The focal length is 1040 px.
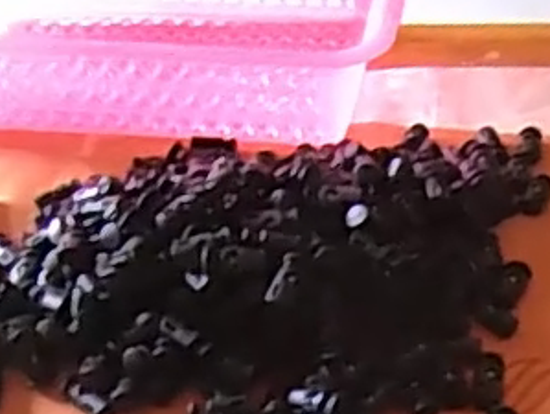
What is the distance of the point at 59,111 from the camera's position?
0.62 m

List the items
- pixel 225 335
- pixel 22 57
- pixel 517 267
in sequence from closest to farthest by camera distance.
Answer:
pixel 225 335, pixel 517 267, pixel 22 57

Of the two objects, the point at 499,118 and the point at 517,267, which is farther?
the point at 499,118

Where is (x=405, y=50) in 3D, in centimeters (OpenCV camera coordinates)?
(8.7, -10.4, 69.0)

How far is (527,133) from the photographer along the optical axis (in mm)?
599

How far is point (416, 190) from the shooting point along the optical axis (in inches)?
20.26

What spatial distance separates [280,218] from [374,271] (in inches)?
1.92

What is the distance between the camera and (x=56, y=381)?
1.527 feet

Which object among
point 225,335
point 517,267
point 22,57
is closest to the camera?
point 225,335

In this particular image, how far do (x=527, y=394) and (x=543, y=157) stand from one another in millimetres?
177

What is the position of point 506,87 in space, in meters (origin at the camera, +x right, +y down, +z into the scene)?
(0.143, -0.074, 0.639)

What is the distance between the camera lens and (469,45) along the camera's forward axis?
69.2 cm

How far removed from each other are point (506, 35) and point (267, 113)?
0.20 m

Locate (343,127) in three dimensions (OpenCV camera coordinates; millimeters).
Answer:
(39, -46, 601)

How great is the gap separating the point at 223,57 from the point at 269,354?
18.4 cm

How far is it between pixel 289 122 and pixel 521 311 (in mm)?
185

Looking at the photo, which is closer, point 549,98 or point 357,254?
point 357,254

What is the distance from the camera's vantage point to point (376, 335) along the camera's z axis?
45.1cm

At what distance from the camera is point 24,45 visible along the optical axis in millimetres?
584

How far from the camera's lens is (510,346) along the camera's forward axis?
471mm

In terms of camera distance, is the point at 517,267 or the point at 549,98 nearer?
the point at 517,267

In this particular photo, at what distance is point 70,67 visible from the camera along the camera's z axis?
1.923ft

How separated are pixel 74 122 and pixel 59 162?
0.03 m
